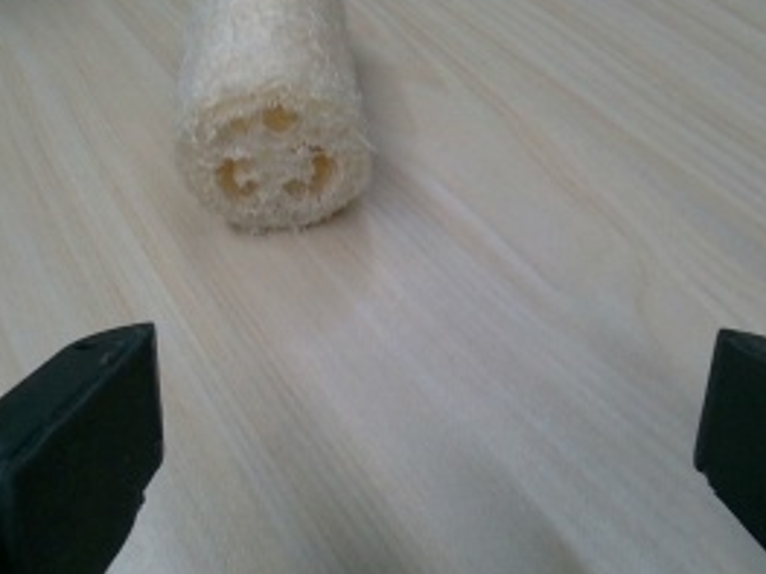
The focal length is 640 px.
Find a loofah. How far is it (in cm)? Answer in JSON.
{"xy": [272, 88], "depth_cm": 14.1}
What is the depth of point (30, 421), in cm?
6.3
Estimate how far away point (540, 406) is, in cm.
14.7
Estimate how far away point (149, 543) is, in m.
0.134
